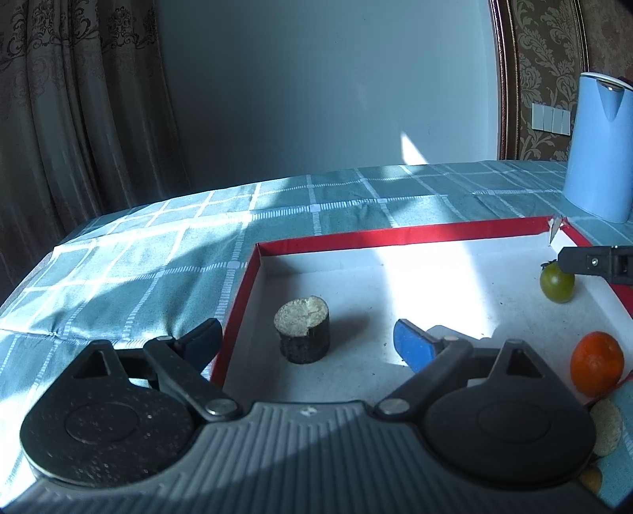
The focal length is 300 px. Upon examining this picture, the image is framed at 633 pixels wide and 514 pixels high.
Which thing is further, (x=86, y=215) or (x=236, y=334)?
(x=86, y=215)

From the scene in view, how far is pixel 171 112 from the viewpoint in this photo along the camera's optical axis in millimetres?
1019

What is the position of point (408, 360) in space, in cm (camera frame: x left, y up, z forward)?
(-4.7, -5.2, 12.6)

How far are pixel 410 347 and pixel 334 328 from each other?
0.09 meters

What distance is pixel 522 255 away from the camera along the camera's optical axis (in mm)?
238

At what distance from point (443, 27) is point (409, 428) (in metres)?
1.08

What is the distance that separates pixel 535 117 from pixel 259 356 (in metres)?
1.04

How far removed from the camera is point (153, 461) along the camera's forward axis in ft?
0.12

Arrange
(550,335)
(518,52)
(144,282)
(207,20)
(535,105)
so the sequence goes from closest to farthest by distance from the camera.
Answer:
1. (550,335)
2. (144,282)
3. (518,52)
4. (535,105)
5. (207,20)

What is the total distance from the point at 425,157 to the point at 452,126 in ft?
0.50

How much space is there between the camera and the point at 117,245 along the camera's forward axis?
0.37 meters

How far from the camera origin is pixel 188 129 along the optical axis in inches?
41.66

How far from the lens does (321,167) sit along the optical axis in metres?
1.05

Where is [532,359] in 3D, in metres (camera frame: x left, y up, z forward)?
(-0.068, -0.033, 0.066)

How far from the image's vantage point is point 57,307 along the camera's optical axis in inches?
10.01

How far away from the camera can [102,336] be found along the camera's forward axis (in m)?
0.21

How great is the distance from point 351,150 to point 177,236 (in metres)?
0.78

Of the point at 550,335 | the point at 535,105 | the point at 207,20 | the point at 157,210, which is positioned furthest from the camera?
the point at 207,20

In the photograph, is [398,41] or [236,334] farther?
[398,41]

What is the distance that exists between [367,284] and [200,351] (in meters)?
0.16

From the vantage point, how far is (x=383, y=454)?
1.71 inches

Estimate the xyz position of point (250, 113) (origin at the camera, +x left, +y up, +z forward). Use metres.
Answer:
(0.213, 0.505, 0.990)

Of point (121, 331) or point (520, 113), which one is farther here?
point (520, 113)
